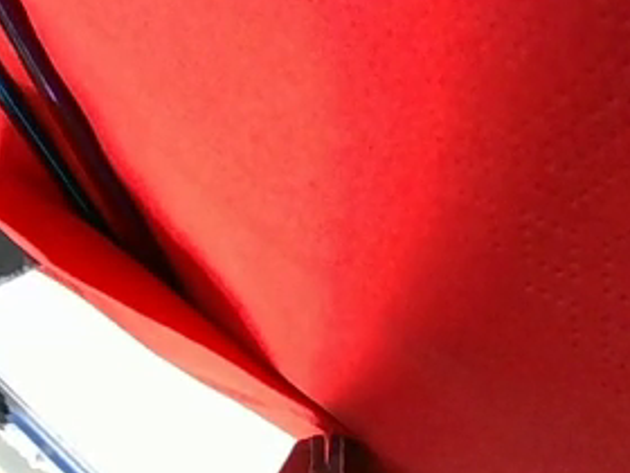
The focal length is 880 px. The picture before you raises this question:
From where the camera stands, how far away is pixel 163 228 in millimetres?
163

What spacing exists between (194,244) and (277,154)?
3.8 centimetres

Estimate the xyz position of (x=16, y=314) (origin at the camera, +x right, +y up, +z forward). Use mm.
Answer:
(-107, -28, 315)

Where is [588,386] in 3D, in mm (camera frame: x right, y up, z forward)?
(35, -19, 109)

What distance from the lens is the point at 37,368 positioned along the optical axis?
349 mm

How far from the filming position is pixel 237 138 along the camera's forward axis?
0.130 meters

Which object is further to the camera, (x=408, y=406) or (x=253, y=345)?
(x=253, y=345)

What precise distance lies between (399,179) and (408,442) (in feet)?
0.172

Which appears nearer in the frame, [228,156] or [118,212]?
[228,156]

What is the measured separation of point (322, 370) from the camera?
0.147m

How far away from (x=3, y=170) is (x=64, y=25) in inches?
2.00

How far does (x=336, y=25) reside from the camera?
4.08 inches

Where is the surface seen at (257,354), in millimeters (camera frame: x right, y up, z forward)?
(-11, -22, 161)

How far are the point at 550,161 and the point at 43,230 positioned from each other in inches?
4.31

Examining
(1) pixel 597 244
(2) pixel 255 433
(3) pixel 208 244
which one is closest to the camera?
(1) pixel 597 244

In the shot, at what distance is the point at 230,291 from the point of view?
156 mm

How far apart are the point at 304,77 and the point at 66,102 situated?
0.064 metres

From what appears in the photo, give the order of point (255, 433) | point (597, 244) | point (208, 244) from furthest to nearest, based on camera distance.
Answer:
1. point (255, 433)
2. point (208, 244)
3. point (597, 244)

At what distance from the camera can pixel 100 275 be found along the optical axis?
16.6cm

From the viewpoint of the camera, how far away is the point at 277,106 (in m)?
0.120

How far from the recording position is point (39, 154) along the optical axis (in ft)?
0.579

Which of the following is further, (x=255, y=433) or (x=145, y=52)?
(x=255, y=433)

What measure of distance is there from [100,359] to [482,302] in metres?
0.189
